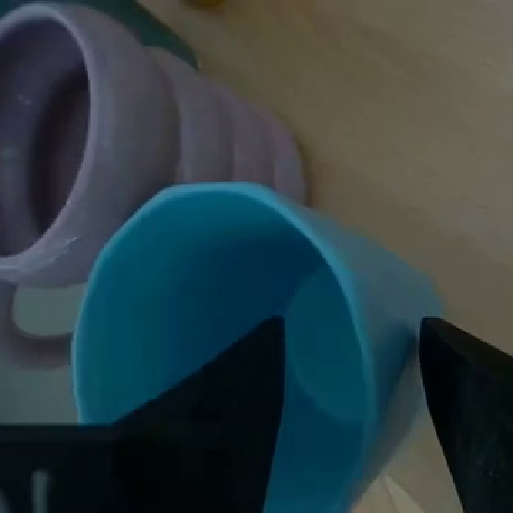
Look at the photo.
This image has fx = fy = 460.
Right now, the blue mug at column 225, row 257 is 0.053m from the gripper tips.
Right now, the lavender mug at column 96, row 120 is 0.085m from the gripper tips.
